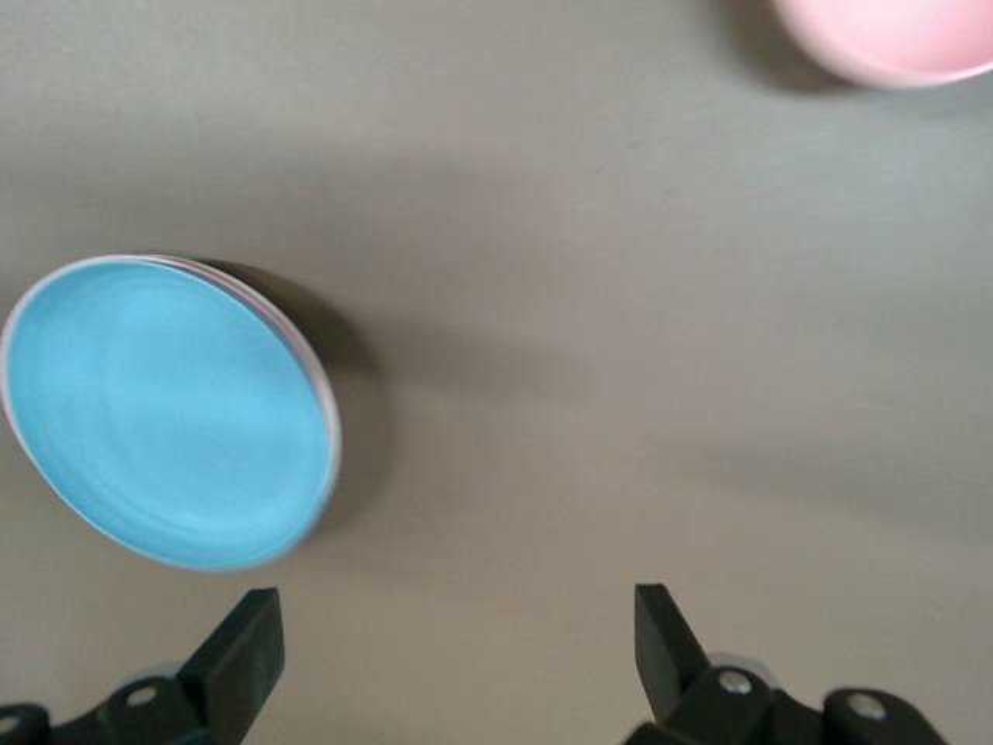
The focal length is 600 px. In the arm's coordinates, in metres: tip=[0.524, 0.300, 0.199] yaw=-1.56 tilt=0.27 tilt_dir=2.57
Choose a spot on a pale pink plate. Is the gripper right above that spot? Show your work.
Pale pink plate: pixel (877, 42)
Spot straight below the gripper: (529, 361)
Error right in the image ≈ 0.156 m
Error up in the image ≈ 0.160 m
Image right, in the arm's axes = (cos(yaw), sin(yaw)) = (cos(-1.56), sin(-1.56)) = (0.011, -1.000)
Image up, in the arm's axes = (-sin(yaw), cos(yaw)) = (1.000, 0.011)
Move = error right · image right + error up · image up = 0.156 · (0.011, -1.000) + 0.160 · (1.000, 0.011) = (0.162, -0.154) m
New position = tip + move = (0.524, 0.300) + (0.162, -0.154) = (0.686, 0.146) m
Length of the move = √(0.162² + (-0.154)²) = 0.224 m
Lined up (within 0.02 m)? 0.224 ≥ 0.02, so no
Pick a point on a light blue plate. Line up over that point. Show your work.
Light blue plate: pixel (171, 404)
Spot straight below the gripper: (529, 361)
Error right in the image ≈ -0.227 m
Error up in the image ≈ -0.032 m
Image right, in the arm's axes = (cos(yaw), sin(yaw)) = (cos(-1.56), sin(-1.56)) = (0.011, -1.000)
Image up, in the arm's axes = (-sin(yaw), cos(yaw)) = (1.000, 0.011)
Move = error right · image right + error up · image up = -0.227 · (0.011, -1.000) + (-0.032) · (1.000, 0.011) = (-0.034, 0.227) m
New position = tip + move = (0.524, 0.300) + (-0.034, 0.227) = (0.490, 0.527) m
Length of the move = √((-0.034)² + 0.227²) = 0.230 m
Lined up before the move (within 0.02 m)? 0.230 ≥ 0.02, so no
